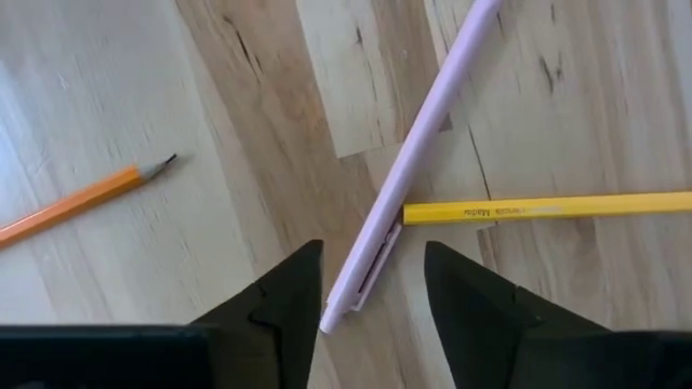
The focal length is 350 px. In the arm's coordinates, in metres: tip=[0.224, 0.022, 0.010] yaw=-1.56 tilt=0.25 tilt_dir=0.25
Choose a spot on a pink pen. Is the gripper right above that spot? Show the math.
Pink pen: pixel (373, 244)
Going straight down, the gripper lands at: (379, 240)
Error right in the image: about -0.003 m
Error up in the image: about -0.002 m
Image right, in the arm's axes = (cos(yaw), sin(yaw)) = (cos(-1.56), sin(-1.56)) = (0.011, -1.000)
Image up, in the arm's axes = (-sin(yaw), cos(yaw)) = (1.000, 0.011)
Move = error right * image right + error up * image up = -0.003 * (0.011, -1.000) + (-0.002) * (1.000, 0.011) = (-0.002, 0.003) m
Target = tip + move = (0.224, 0.022) + (-0.002, 0.003) = (0.222, 0.025) m
Distance to move = sqrt((-0.002)^2 + 0.003^2) = 0.004 m
Lined up (within 0.02 m)? 0.004 < 0.02, so yes
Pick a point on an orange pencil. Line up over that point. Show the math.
Orange pencil: pixel (135, 176)
Going straight down, the gripper lands at: (379, 240)
Error right in the image: about -0.095 m
Error up in the image: about 0.025 m
Image right, in the arm's axes = (cos(yaw), sin(yaw)) = (cos(-1.56), sin(-1.56)) = (0.011, -1.000)
Image up, in the arm's axes = (-sin(yaw), cos(yaw)) = (1.000, 0.011)
Move = error right * image right + error up * image up = -0.095 * (0.011, -1.000) + 0.025 * (1.000, 0.011) = (0.024, 0.095) m
Target = tip + move = (0.224, 0.022) + (0.024, 0.095) = (0.248, 0.117) m
Distance to move = sqrt(0.024^2 + 0.095^2) = 0.098 m
Lined up to begin with (within 0.02 m)? 0.098 >= 0.02, so no
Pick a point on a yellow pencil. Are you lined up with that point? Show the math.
Yellow pencil: pixel (647, 203)
Going straight down, the gripper lands at: (379, 240)
Error right in the image: about 0.098 m
Error up in the image: about 0.014 m
Image right, in the arm's axes = (cos(yaw), sin(yaw)) = (cos(-1.56), sin(-1.56)) = (0.011, -1.000)
Image up, in the arm's axes = (-sin(yaw), cos(yaw)) = (1.000, 0.011)
Move = error right * image right + error up * image up = 0.098 * (0.011, -1.000) + 0.014 * (1.000, 0.011) = (0.015, -0.098) m
Target = tip + move = (0.224, 0.022) + (0.015, -0.098) = (0.239, -0.076) m
Distance to move = sqrt(0.015^2 + (-0.098)^2) = 0.099 m
Lined up (within 0.02 m)? 0.099 >= 0.02, so no
